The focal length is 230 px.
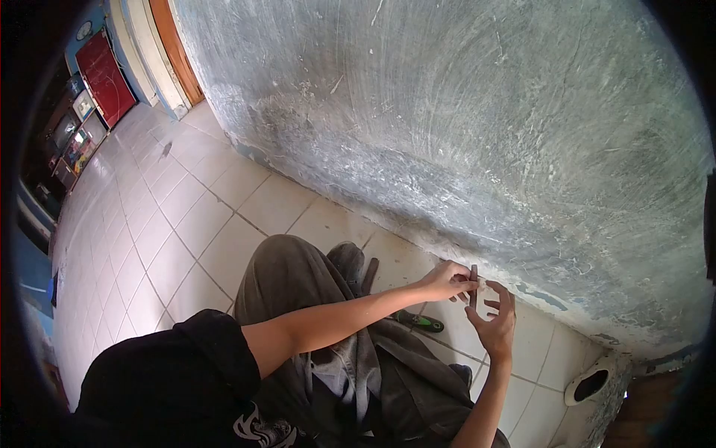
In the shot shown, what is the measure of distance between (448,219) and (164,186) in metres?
1.09

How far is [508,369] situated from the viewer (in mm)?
248

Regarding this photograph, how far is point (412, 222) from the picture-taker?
0.51 metres

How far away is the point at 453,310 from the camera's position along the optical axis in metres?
0.50

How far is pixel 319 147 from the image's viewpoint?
0.48 m

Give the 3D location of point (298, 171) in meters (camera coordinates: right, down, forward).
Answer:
(-0.204, -0.159, 0.626)

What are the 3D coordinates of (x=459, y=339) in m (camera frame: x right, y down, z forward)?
(0.213, 0.266, 0.472)

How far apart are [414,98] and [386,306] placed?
11.55 inches

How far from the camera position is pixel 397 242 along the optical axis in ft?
1.96

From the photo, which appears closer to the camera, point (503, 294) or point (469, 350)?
point (503, 294)

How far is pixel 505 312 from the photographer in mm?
298

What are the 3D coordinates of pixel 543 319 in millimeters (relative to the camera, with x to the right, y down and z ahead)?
(496, 262, 481)

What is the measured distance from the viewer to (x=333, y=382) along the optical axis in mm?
320

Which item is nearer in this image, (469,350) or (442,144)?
(442,144)

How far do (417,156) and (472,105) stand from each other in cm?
13.7

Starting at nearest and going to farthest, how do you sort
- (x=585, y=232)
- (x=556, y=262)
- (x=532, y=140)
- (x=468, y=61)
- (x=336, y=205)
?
(x=468, y=61) < (x=532, y=140) < (x=585, y=232) < (x=556, y=262) < (x=336, y=205)

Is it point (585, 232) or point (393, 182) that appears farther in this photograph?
point (393, 182)

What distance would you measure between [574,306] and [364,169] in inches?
24.14

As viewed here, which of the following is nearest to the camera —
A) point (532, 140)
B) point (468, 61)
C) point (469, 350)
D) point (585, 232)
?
point (468, 61)

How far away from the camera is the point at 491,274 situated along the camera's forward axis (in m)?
0.49

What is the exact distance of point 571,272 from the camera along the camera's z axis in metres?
0.32

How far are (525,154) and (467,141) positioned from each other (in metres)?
0.08

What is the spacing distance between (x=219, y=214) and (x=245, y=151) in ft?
0.83
